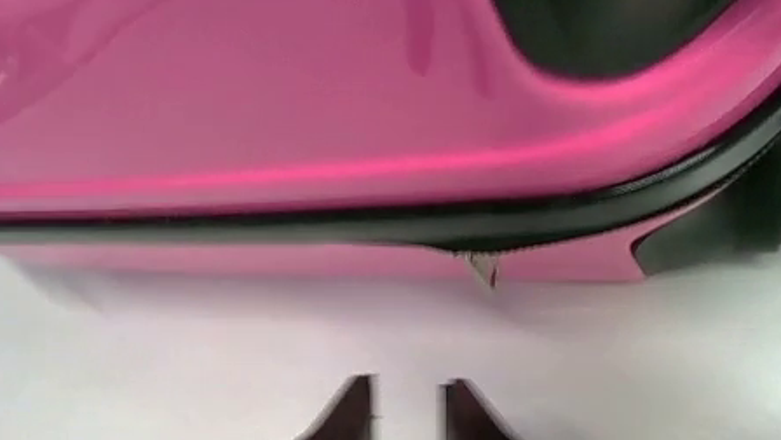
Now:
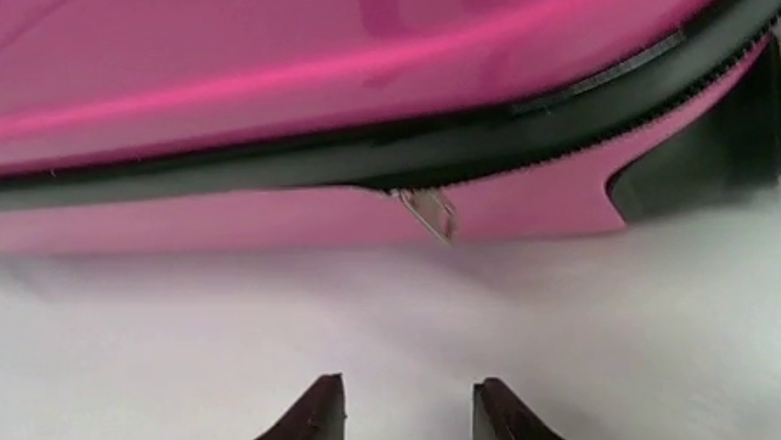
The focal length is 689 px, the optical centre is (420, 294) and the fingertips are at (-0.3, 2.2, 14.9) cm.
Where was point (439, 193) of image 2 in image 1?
[497, 255]
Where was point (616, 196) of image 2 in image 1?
[639, 254]
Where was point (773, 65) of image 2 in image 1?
[778, 152]
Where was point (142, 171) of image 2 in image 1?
[249, 224]
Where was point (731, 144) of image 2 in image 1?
[739, 218]
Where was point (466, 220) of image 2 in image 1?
[507, 270]
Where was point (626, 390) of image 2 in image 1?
[632, 418]
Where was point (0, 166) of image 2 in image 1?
[115, 210]
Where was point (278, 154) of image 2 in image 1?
[370, 220]
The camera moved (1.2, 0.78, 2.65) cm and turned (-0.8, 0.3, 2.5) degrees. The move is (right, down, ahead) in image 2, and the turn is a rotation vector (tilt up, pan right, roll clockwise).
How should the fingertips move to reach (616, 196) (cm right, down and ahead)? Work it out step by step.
Match in image 1: (639, 254)
Lens distortion: small
With the camera's turn undone = (639, 254) rotated by (0.8, -0.3, -2.5) degrees = (633, 235)
Disparity in y = 235 - 196 = 39 px
Pixels from centre = 235 - 294 = -59 px
Depth = (focal length * move down - pixels from centre * move ahead) / disparity = (689 * 0.78 - (-59) * 2.65) / 39 = (537.42 - (-156.35)) / 39 = 693.77 / 39 = 17.8 cm
Right of the camera = (x - centre x) * depth / focal length = (616 - 420) * 17.8 / 689 = 5.1 cm
Down from the camera = (y - centre y) * depth / focal length = (196 - 294) * 17.8 / 689 = -2.5 cm
Offset = (right, down, depth) - fingertips = (5.1, -2.5, 17.8) - (-0.3, 2.2, 14.9) = (5.4, -4.7, 2.9) cm
Between the fingers? no
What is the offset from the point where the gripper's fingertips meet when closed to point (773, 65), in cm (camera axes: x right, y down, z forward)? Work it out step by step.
Match in image 1: (778, 152)
Lens distortion: small
With the camera's turn undone = (778, 152) rotated by (0.8, -0.3, -2.5) degrees = (768, 127)
Disparity in y = 127 - 65 = 62 px
Pixels from centre = 127 - 294 = -167 px
Depth = (focal length * move down - pixels from centre * move ahead) / disparity = (689 * 0.78 - (-167) * 2.65) / 62 = (537.42 - (-442.55)) / 62 = 979.97 / 62 = 15.8 cm
Right of the camera = (x - centre x) * depth / focal length = (773 - 420) * 15.8 / 689 = 8.1 cm
Down from the camera = (y - centre y) * depth / focal length = (65 - 294) * 15.8 / 689 = -5.3 cm
Offset = (right, down, depth) - fingertips = (8.1, -5.3, 15.8) - (-0.3, 2.2, 14.9) = (8.4, -7.5, 0.9) cm
Between the fingers? no
